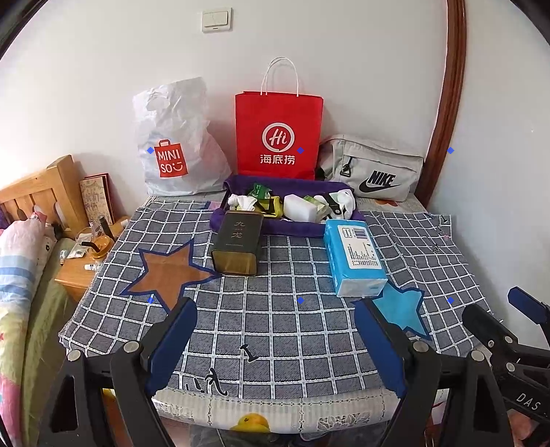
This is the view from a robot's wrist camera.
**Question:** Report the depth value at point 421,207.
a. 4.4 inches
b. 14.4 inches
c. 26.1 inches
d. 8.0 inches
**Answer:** c

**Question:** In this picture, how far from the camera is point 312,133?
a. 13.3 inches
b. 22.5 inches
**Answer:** b

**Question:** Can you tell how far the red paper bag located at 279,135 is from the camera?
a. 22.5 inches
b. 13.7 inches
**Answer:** a

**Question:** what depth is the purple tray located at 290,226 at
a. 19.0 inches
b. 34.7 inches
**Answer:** a

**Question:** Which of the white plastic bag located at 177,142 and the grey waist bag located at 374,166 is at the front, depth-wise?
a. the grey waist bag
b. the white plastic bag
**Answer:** b

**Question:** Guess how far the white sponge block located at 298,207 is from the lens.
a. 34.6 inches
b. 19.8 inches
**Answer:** b

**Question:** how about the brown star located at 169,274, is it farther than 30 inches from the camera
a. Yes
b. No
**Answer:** b

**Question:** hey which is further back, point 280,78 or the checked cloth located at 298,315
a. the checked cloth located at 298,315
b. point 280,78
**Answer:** b

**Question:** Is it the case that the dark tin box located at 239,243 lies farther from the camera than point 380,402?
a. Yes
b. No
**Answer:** a

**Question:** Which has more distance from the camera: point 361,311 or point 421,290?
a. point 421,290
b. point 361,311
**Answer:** a

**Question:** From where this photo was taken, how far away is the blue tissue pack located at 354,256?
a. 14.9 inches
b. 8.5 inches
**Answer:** a

